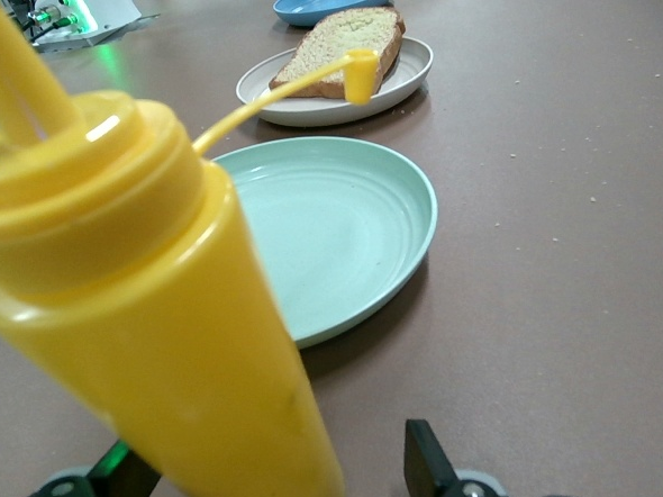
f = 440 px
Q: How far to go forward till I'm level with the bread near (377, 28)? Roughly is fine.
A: 33 cm ahead.
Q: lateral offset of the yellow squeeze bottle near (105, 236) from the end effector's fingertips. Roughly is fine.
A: Best guess: 2 cm left.
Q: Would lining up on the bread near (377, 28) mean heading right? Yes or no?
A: Yes.
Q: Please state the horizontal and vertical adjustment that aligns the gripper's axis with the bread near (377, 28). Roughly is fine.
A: You'd move 8 cm right and 28 cm up.
